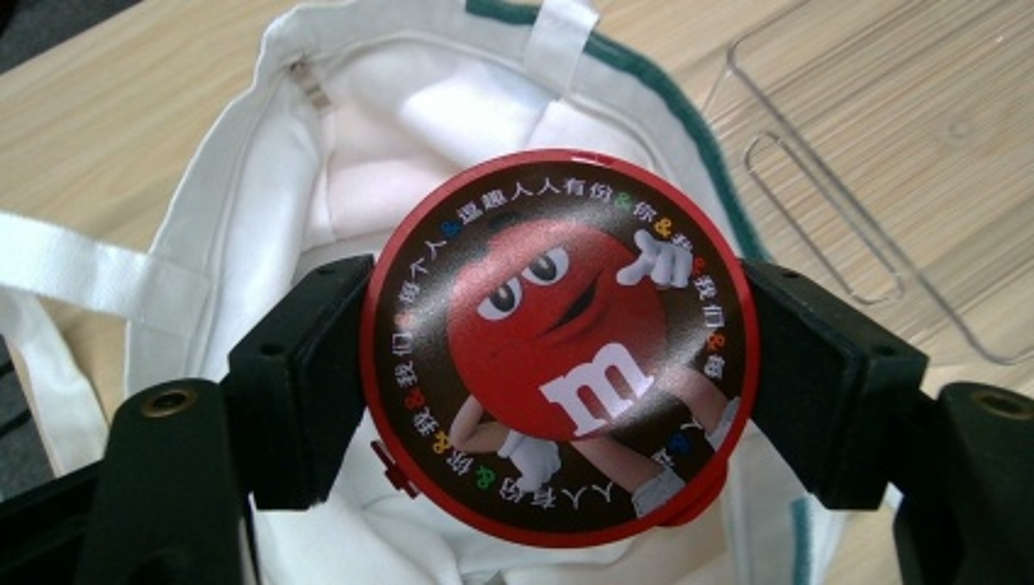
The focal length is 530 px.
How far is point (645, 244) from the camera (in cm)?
8.9
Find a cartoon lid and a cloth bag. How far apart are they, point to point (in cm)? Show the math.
Cartoon lid: at (562, 327), depth ~ 8.8 cm
Cloth bag: at (408, 88), depth ~ 25.3 cm
Offset in the image plane ~ 11.9 cm
Depth offset = 25.3 - 8.8 = 16.5 cm
Distance = sqrt(offset in the image plane**2 + depth offset**2) = sqrt(11.9**2 + 16.5**2) = 20.3 cm
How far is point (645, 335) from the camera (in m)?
0.088
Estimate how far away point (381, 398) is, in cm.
8.8
